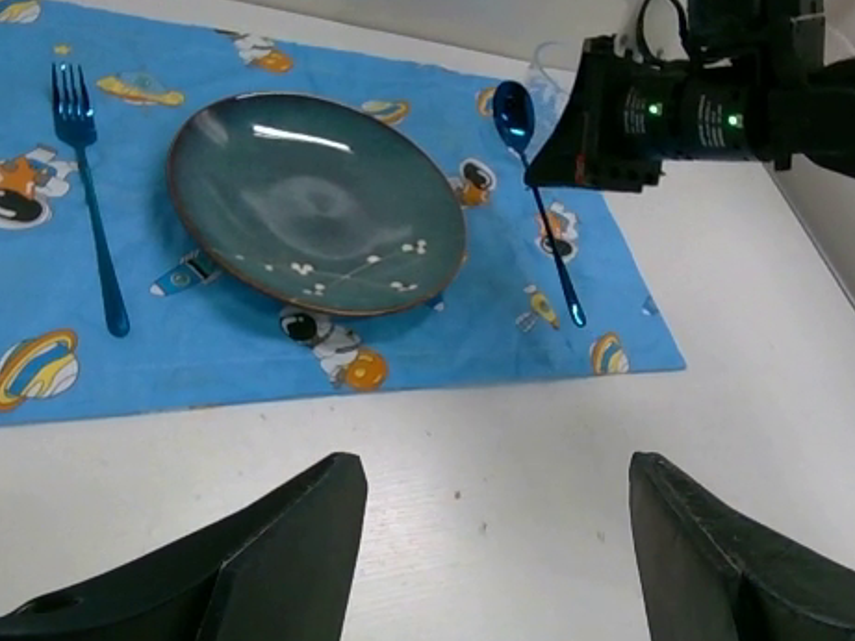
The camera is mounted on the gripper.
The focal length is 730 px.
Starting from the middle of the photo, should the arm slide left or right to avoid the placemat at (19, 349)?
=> right
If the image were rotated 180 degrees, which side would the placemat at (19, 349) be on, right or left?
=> right
